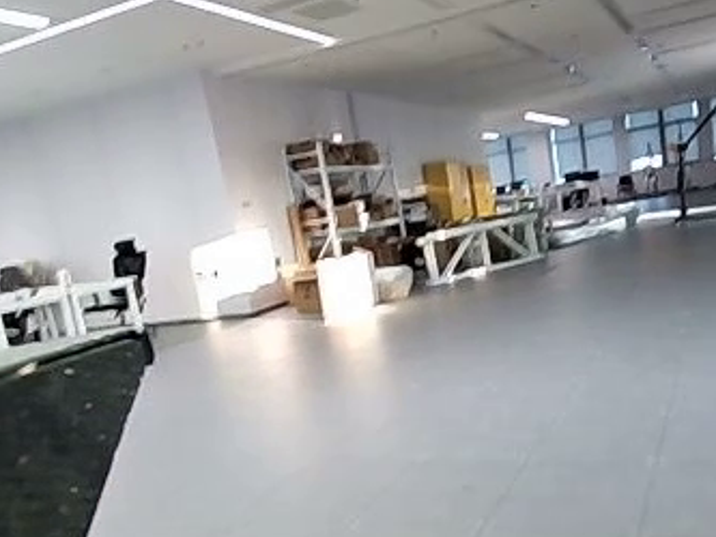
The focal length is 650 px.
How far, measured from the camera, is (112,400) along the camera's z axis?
0.298 feet

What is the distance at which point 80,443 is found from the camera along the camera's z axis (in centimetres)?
8.4

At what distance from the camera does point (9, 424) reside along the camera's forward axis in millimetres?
74

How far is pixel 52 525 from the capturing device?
0.258 feet
